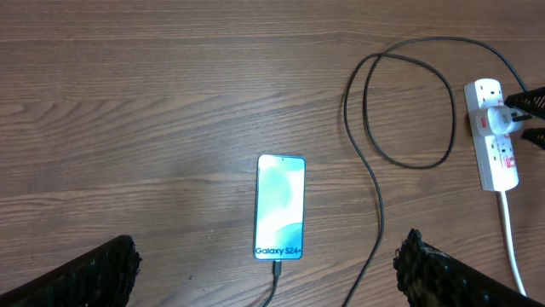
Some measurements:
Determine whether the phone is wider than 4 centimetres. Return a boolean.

True

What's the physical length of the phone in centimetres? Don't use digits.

Sixteen centimetres

